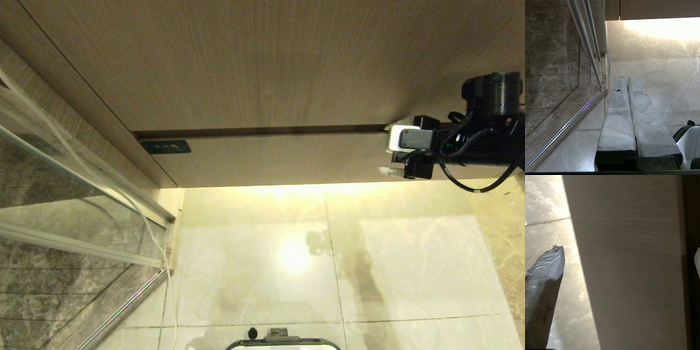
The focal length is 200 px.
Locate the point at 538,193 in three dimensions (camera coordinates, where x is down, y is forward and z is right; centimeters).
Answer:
(-18.3, 53.5, -19.7)

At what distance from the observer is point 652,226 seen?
16.4 centimetres

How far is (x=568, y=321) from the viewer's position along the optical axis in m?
0.620

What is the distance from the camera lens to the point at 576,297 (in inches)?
24.52

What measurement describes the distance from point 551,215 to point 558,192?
0.218ft

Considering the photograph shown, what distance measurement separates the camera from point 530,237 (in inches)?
21.35

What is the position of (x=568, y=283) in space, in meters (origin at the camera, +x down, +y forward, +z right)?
(0.063, 0.605, -0.134)

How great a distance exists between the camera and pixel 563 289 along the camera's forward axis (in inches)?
23.83

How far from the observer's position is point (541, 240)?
1.821 ft

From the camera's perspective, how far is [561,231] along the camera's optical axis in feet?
1.886

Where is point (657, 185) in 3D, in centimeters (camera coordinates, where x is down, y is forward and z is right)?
(-5.8, 15.1, 3.4)

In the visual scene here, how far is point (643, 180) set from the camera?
0.163 meters

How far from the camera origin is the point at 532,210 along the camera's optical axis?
535 mm
